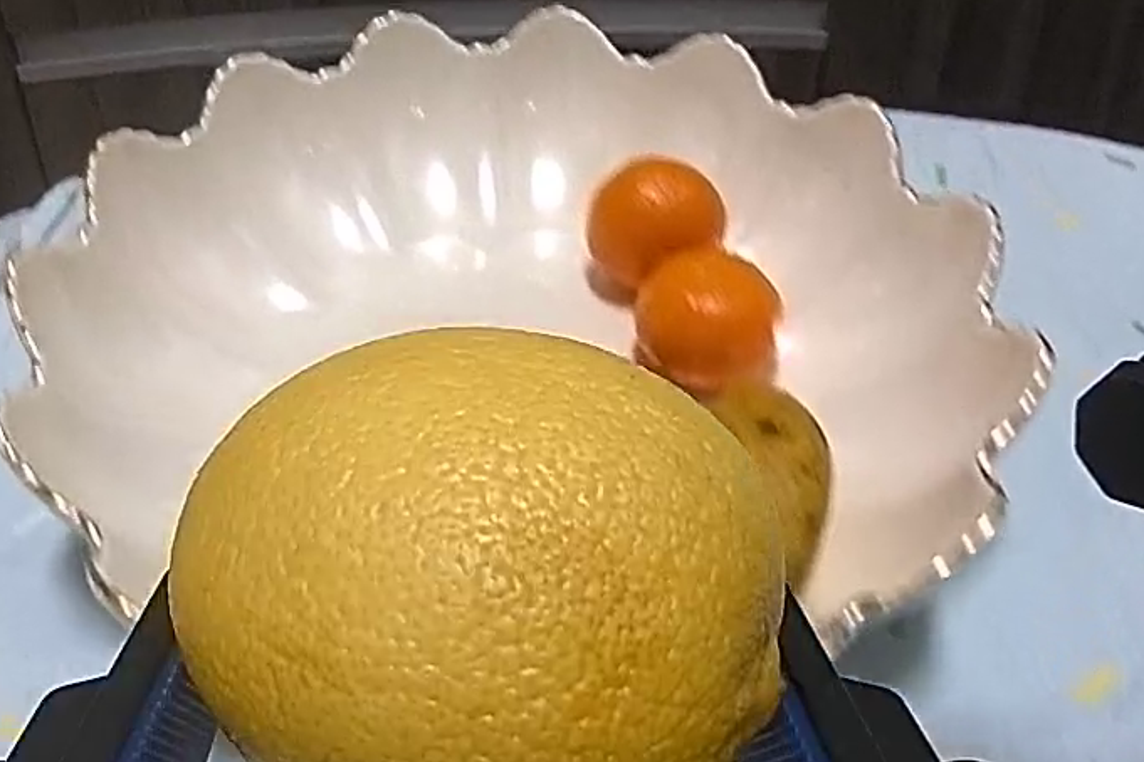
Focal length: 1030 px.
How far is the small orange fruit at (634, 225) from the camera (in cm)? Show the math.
Physical size ≈ 4.6 cm
Endpoints: (588, 253), (709, 181)
Apparent size = sqrt((709 - 588)^2 + (253 - 181)^2) = 141 px
Distance from the camera = focal length * physical size / apparent size = 1030 * 4.6 / 141 = 33.6 cm
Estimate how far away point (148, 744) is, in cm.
8.3
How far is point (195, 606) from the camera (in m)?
0.088
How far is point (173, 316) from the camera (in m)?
0.312
